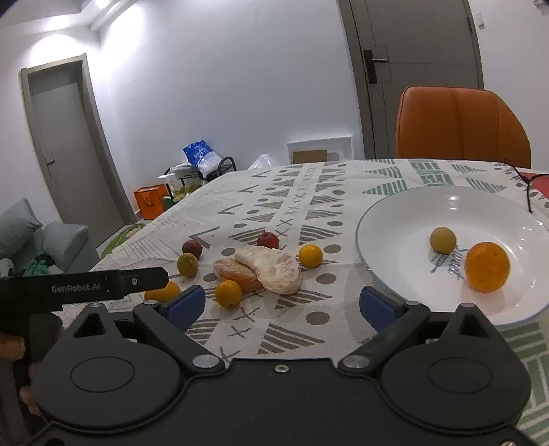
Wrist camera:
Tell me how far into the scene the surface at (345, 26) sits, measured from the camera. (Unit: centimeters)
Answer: Maybe 124.2cm.
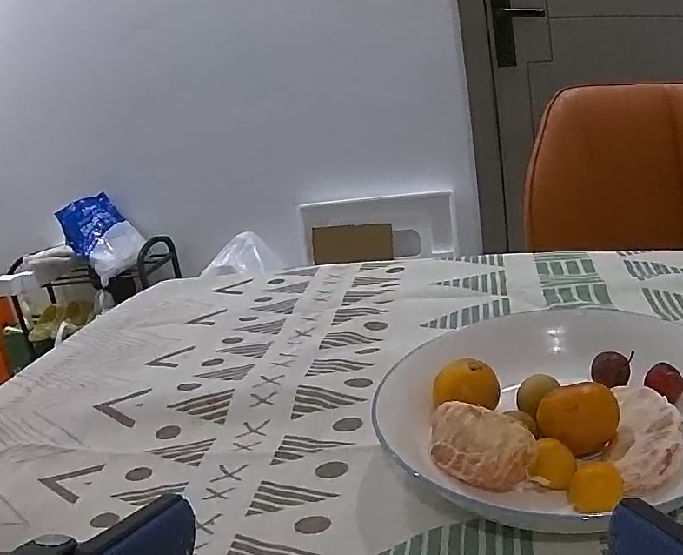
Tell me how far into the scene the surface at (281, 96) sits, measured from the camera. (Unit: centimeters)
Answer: Maybe 193.5cm.
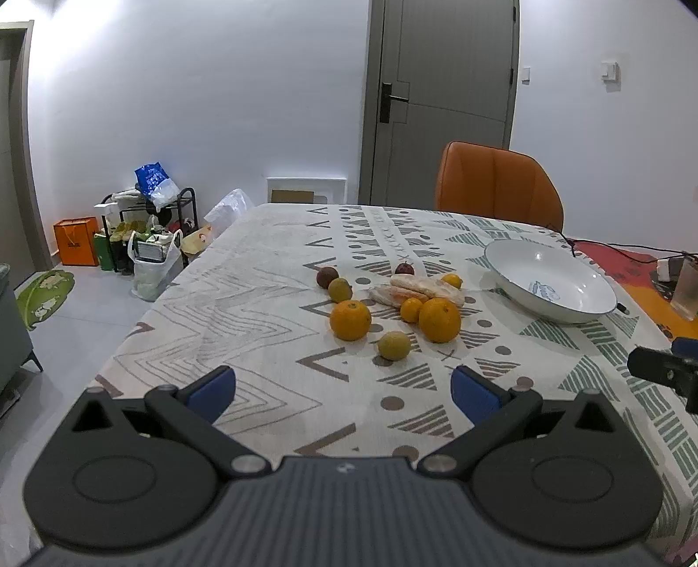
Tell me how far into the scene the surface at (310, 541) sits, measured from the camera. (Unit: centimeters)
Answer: Maybe 3.9cm.
